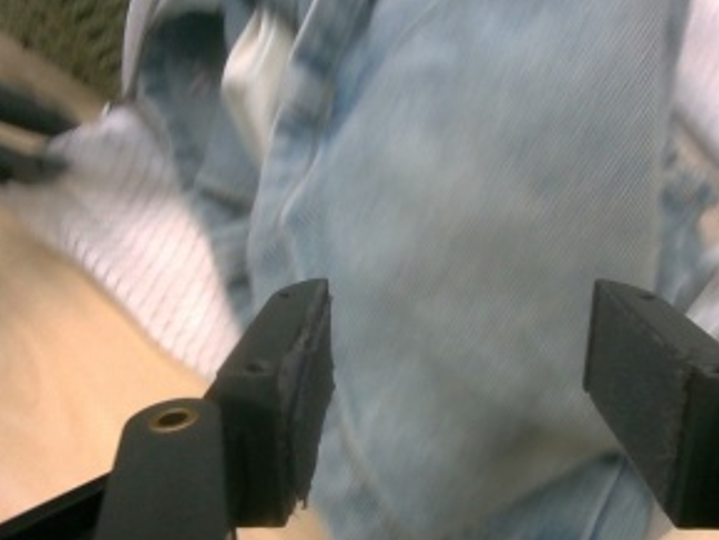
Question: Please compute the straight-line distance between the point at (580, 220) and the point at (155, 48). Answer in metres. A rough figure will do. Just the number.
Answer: 0.21

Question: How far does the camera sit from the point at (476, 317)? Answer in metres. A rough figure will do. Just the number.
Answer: 0.15

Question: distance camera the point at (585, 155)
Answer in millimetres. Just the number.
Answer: 136

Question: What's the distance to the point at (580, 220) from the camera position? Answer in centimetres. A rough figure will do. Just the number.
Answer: 13

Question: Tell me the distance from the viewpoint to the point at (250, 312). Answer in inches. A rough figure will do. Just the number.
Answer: 9

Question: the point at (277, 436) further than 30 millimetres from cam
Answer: yes

